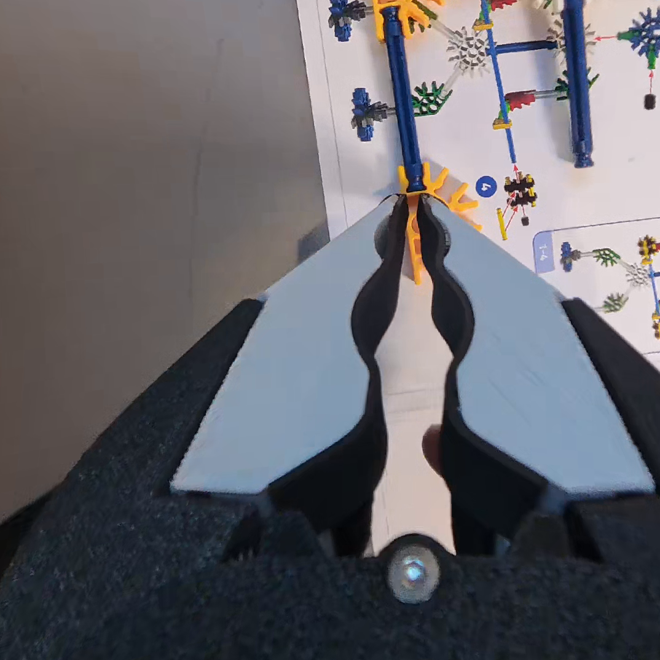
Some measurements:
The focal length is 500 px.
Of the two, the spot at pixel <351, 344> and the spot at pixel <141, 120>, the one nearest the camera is the spot at pixel <351, 344>.
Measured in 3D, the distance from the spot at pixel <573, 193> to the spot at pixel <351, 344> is 10 centimeters.
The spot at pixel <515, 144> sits 14 centimeters from the camera.
